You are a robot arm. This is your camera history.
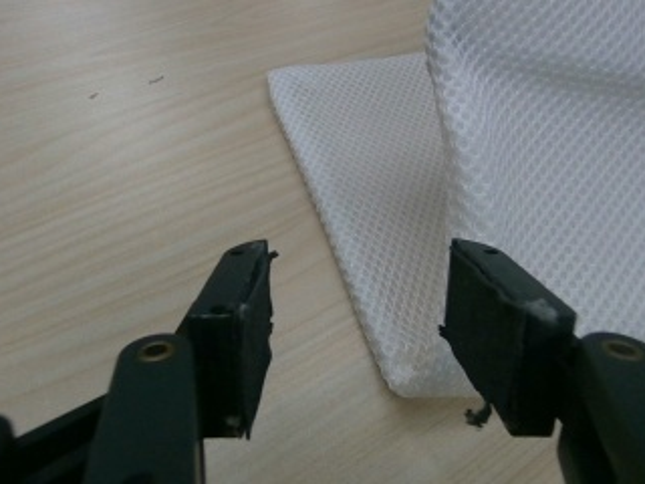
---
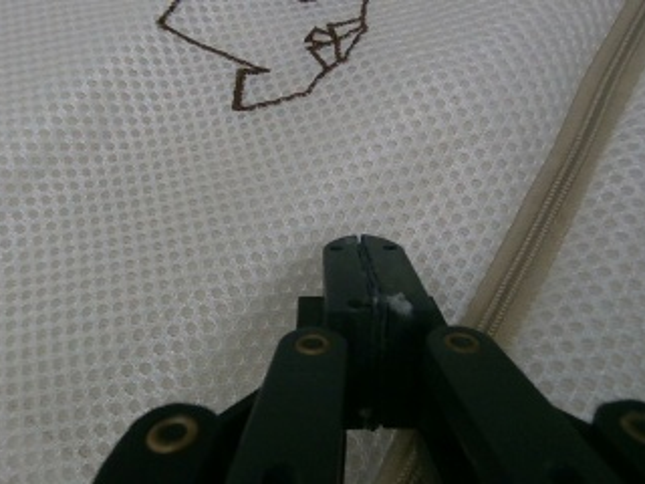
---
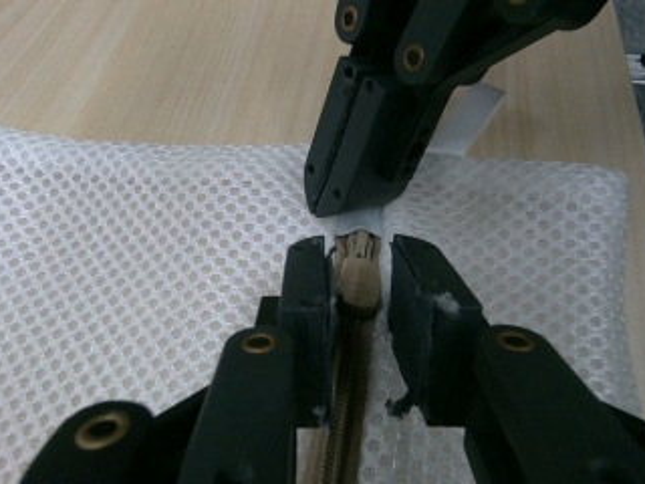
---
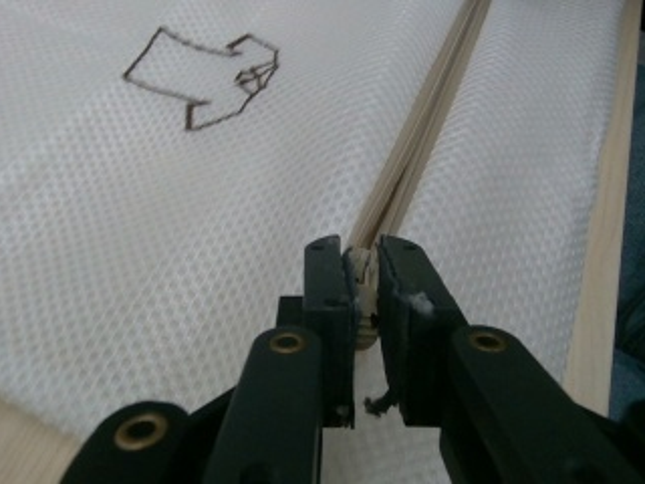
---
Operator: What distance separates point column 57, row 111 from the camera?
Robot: 7.1 inches
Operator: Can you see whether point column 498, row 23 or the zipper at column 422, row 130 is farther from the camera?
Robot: point column 498, row 23
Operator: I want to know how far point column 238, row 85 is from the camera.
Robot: 7.8 inches
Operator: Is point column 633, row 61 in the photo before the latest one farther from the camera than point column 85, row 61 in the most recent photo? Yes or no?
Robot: yes
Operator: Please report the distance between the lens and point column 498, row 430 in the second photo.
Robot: 2.1 inches
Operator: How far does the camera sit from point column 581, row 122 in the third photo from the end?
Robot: 5.6 inches
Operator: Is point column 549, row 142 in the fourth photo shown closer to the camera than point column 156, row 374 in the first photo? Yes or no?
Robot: no
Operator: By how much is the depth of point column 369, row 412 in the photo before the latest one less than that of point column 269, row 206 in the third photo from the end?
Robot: 2.1 inches
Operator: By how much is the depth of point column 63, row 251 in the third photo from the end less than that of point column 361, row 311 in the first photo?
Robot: 1.0 inches
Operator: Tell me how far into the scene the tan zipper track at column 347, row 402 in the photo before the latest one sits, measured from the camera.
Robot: 3.5 inches
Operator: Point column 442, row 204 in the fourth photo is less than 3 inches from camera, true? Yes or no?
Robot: no
